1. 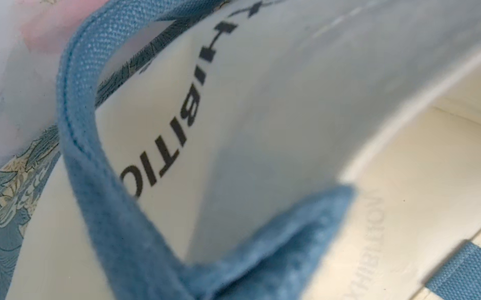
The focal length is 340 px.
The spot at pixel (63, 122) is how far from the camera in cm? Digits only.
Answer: 10.1
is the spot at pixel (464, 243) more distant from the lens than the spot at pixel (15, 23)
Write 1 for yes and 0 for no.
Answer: 0
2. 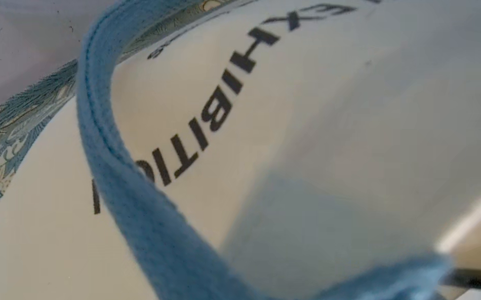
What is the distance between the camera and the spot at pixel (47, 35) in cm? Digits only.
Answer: 29.1
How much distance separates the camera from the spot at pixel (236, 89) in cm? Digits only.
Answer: 10.9
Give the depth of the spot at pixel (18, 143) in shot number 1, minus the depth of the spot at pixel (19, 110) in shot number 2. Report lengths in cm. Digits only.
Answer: 4.5
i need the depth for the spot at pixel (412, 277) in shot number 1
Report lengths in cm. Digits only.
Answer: 27.2
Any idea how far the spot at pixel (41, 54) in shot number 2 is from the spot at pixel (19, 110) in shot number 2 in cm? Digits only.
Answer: 5.5
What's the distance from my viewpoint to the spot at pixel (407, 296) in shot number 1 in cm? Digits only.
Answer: 27.2
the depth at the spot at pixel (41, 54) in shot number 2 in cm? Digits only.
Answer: 28.5
